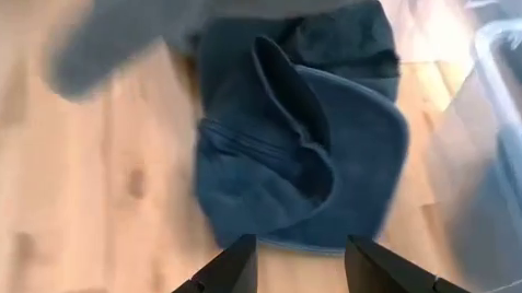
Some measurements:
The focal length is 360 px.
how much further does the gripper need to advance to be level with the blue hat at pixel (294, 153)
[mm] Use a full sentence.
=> Depth-wise, along the approach, the blue hat at pixel (294, 153) lies in front of the fingers by 260 millimetres.
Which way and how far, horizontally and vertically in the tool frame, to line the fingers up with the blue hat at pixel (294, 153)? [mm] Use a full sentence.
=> Aligning the claw with the blue hat at pixel (294, 153) in the tool frame takes 10 millimetres to the right and 41 millimetres down.
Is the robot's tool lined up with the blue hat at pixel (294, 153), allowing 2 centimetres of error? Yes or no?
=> No.
